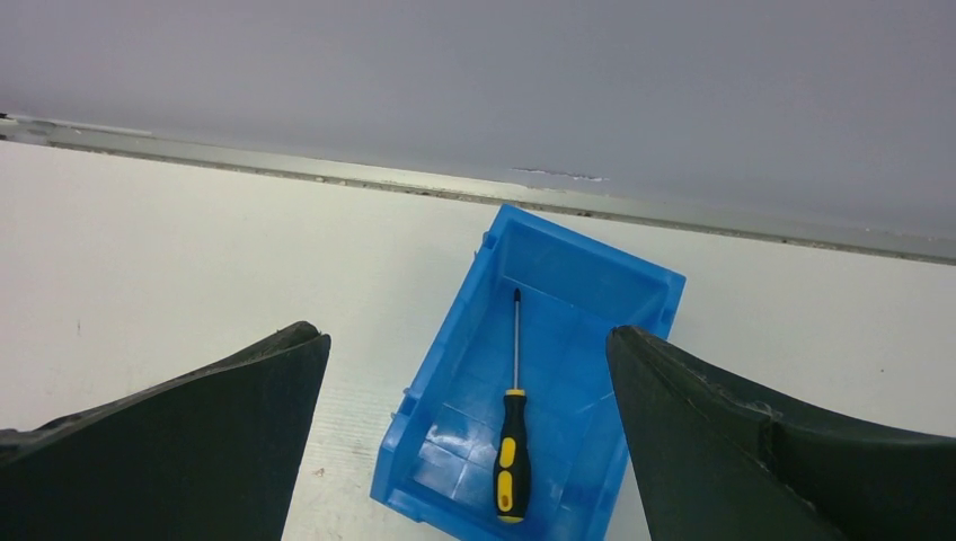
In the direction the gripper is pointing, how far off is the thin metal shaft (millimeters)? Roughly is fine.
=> approx. 192 mm
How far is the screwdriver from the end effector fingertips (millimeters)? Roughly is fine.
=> approx. 278 mm
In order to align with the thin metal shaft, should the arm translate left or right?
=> right
